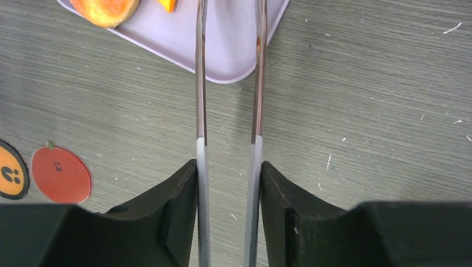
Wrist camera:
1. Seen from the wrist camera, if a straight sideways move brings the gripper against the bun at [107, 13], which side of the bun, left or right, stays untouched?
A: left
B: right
A
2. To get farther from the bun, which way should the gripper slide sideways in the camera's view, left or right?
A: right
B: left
A
